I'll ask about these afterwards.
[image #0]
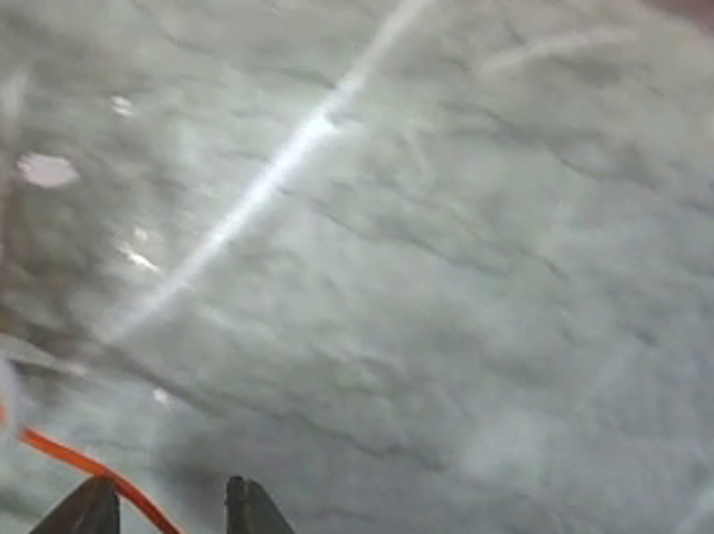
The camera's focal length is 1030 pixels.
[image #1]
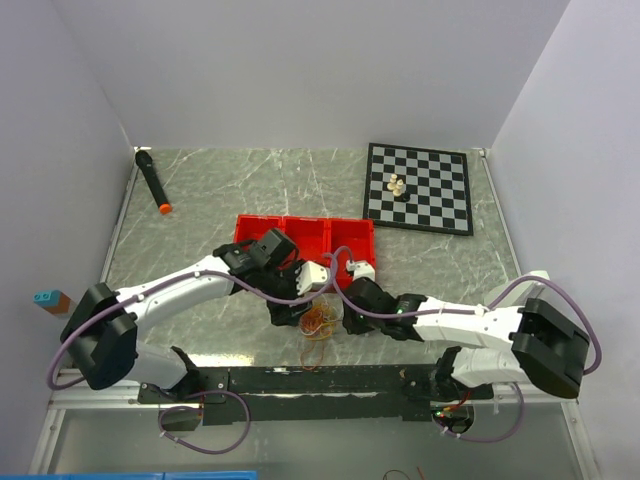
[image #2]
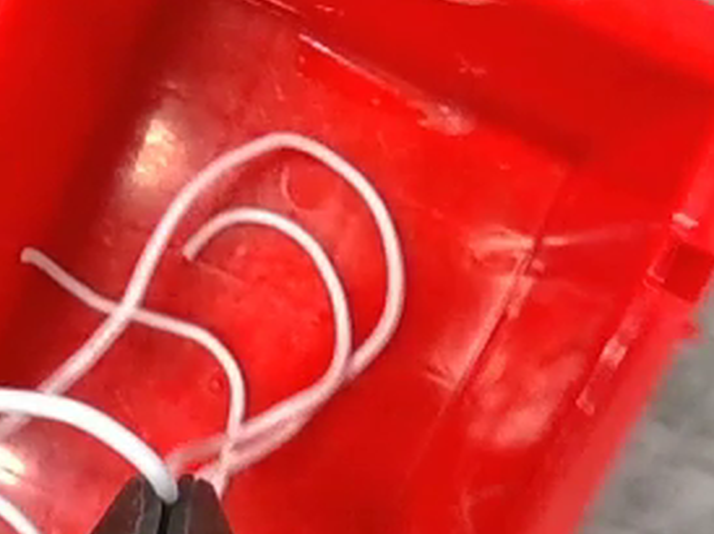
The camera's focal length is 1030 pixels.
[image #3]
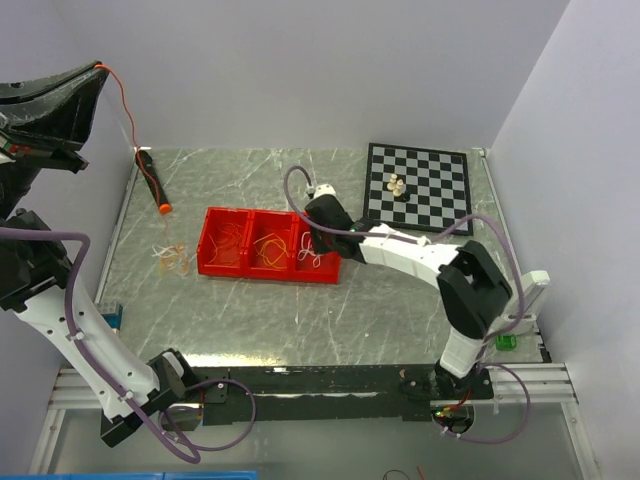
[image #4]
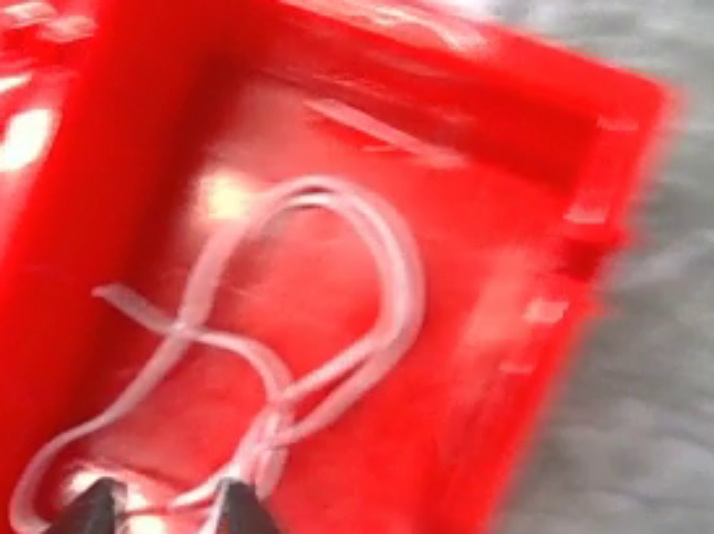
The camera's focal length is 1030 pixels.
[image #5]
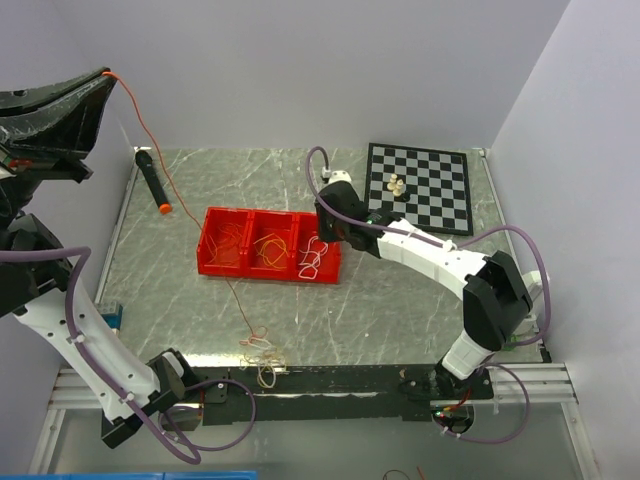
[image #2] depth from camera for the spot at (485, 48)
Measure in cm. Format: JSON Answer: {"value_cm": 18.3}
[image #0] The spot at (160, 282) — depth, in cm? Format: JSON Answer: {"value_cm": 15.3}
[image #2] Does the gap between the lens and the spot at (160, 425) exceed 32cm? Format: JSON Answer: {"value": false}
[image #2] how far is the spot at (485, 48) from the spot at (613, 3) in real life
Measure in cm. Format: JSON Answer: {"value_cm": 3.2}
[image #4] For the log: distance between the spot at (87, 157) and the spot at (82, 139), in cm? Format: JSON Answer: {"value_cm": 0.8}
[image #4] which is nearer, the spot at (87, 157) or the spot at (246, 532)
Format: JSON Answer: {"value": "spot at (246, 532)"}
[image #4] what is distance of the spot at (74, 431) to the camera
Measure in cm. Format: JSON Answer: {"value_cm": 27.3}
